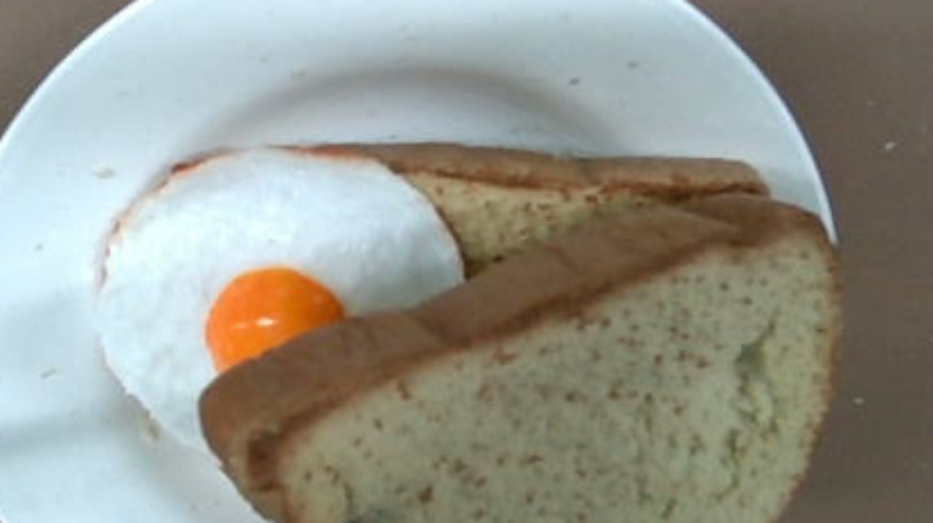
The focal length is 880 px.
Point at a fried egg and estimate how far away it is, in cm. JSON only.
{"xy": [280, 269], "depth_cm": 20.8}
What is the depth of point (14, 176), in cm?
19.6
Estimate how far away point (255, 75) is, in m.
0.203
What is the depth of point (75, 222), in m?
0.209
